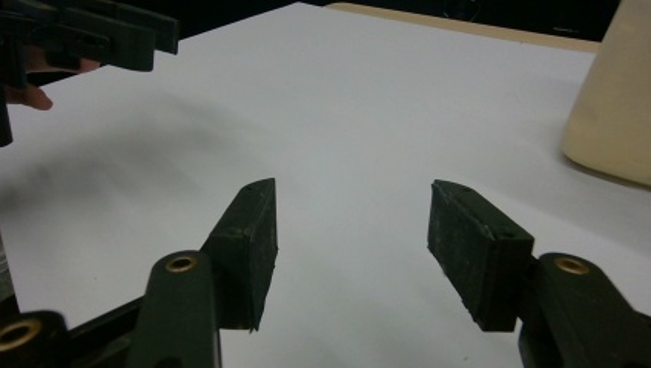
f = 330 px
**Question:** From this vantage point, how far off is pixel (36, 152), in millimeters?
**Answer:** Estimated at 299 millimeters.

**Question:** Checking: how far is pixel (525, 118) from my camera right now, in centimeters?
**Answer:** Maybe 26.8 centimeters.

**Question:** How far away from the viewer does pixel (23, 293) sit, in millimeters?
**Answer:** Estimated at 187 millimeters.

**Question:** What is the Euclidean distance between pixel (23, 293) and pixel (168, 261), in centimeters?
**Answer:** About 18.7 centimeters apart.

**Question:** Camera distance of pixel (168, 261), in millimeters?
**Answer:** I'd say 69 millimeters.

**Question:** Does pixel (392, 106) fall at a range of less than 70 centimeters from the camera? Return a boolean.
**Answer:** true

